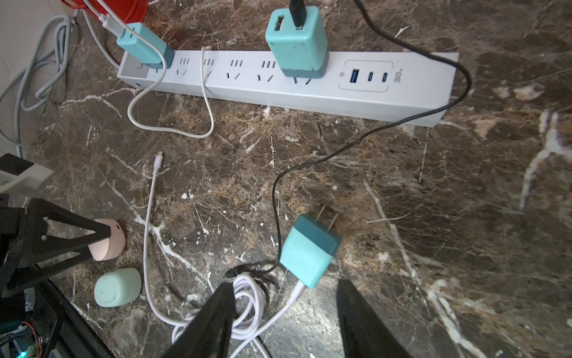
<question>If I'm looking through this camera, how far away is the loose adapter?
[A] 0.094m
[B] 0.166m</question>
<answer>[B] 0.166m</answer>
<question>How far to go forward till I'm level with the power strip?
[A] 0.135m
[B] 0.282m</question>
<answer>[A] 0.135m</answer>
<question>sideways move needed to align with the power strip?
[A] 0.021m to the left
[B] 0.021m to the right</question>
<answer>[B] 0.021m to the right</answer>
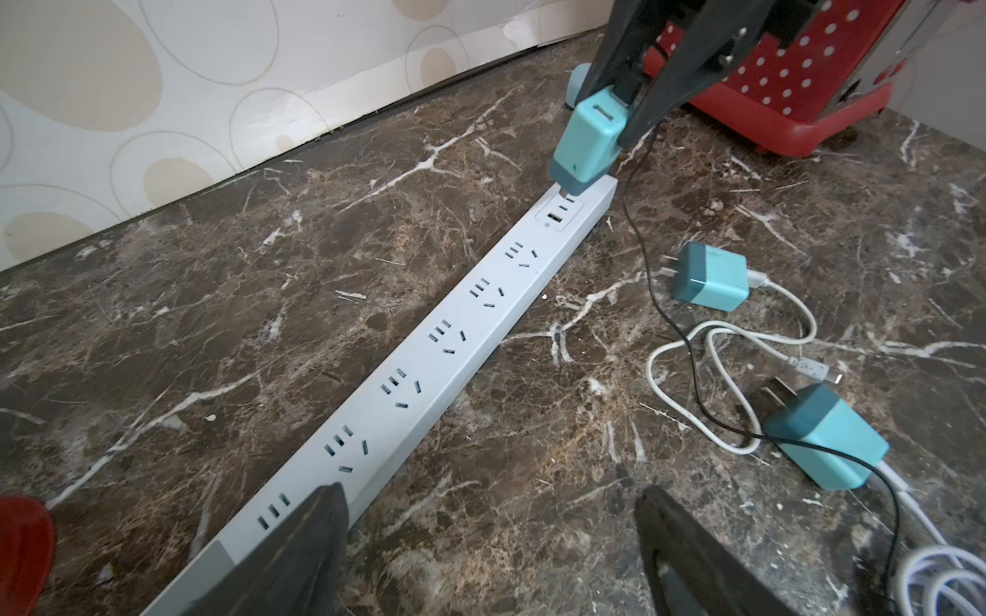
<question>If I'm looking through this camera, how far away is the teal charger?
[A] 0.022m
[B] 0.045m
[C] 0.192m
[D] 0.093m</question>
<answer>[C] 0.192m</answer>
<question>How far to go forward till I'm level with the power strip?
[A] 0.118m
[B] 0.080m</question>
<answer>[A] 0.118m</answer>
<question>sideways move needed to align with the power strip?
[A] 0.039m to the right
[B] 0.039m to the left</question>
<answer>[B] 0.039m to the left</answer>
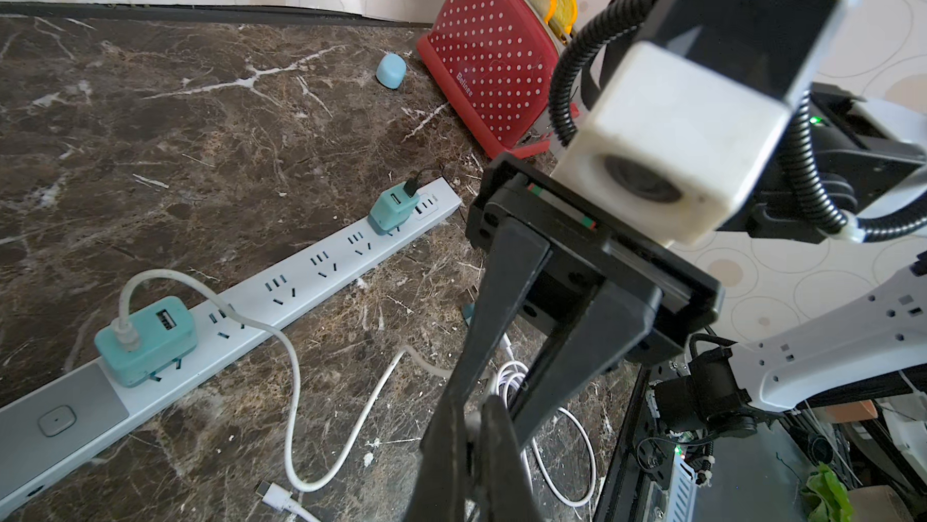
<question>If I'm looking through this camera, how far away is the power strip at (299,290)?
[A] 0.142m
[B] 1.328m
[C] 0.630m
[D] 0.299m</question>
<answer>[D] 0.299m</answer>
<question>How far to go forward till I'm level with the teal charger at (145,342)?
[A] 0.152m
[B] 0.279m
[C] 0.082m</question>
<answer>[C] 0.082m</answer>
<question>sideways move needed to align with the power strip at (299,290)?
[A] 0.146m to the left
[B] 0.146m to the right</question>
<answer>[A] 0.146m to the left</answer>
